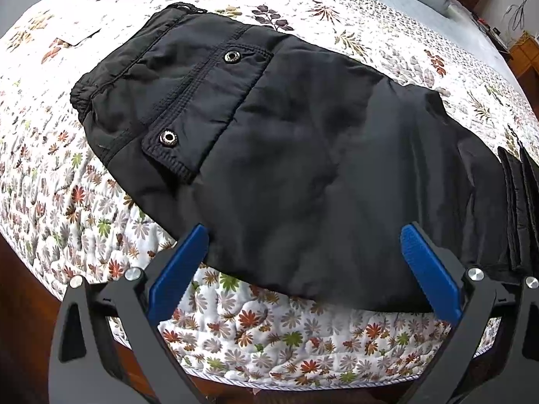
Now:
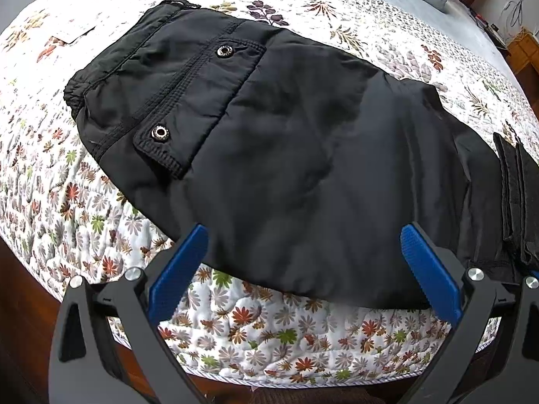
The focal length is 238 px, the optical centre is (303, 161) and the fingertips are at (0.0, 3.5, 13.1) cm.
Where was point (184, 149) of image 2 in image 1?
[192, 155]
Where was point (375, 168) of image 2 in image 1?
[381, 174]
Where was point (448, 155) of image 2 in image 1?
[453, 161]
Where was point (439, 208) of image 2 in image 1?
[443, 213]
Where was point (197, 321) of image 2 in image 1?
[204, 324]
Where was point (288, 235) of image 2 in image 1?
[297, 241]
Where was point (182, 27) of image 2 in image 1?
[189, 31]
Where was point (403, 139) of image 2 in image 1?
[408, 145]
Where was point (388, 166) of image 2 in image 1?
[394, 172]
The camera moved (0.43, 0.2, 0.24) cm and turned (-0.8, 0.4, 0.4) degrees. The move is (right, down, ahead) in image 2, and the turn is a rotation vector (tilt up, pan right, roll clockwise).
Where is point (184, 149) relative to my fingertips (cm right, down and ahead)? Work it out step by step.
In image 1: (192, 155)
Lens distortion: too large to triangulate
Estimated depth ≈ 13.9 cm
Right of the camera ≈ -7.7 cm
Down from the camera ≈ -0.8 cm
Offset = (right, down, depth) - fingertips = (-7.7, -0.8, 13.9) - (0.0, 3.5, 13.1) = (-7.7, -4.3, 0.8) cm
Between the fingers? no
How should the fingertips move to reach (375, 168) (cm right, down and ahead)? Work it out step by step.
In image 1: (381, 174)
Lens distortion: small
Corrected for the turn = (381, 174) rotated by (0.8, -0.4, -0.4) degrees = (379, 170)
Disparity in x = 379 - 375 = 4 px, too small to triangulate
Estimated depth ≈ 18.1 cm
Right of the camera = (x - centre x) × depth / focal length = (375 - 303) × 18.1 / 238 = 5.5 cm
Down from the camera = (y - centre y) × depth / focal length = (168 - 161) × 18.1 / 238 = 0.5 cm
Offset = (right, down, depth) - fingertips = (5.5, 0.5, 18.1) - (0.0, 3.5, 13.1) = (5.5, -3.0, 5.0) cm
Between the fingers? no
